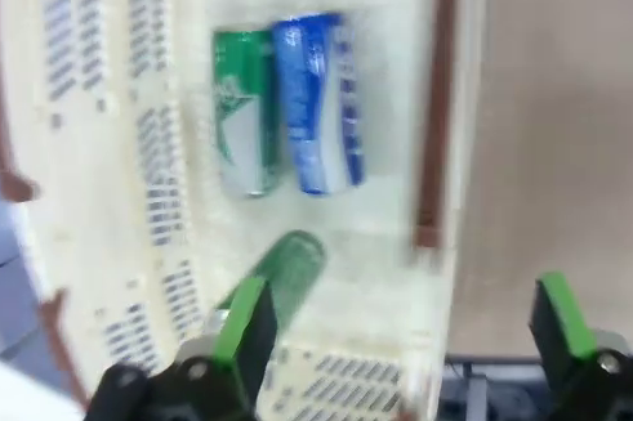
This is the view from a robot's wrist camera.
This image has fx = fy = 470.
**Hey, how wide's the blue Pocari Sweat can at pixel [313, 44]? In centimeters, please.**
5.1 centimeters

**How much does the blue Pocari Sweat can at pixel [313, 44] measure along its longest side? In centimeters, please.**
12.5 centimeters

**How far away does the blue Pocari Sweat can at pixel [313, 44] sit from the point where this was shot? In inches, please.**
12.0 inches

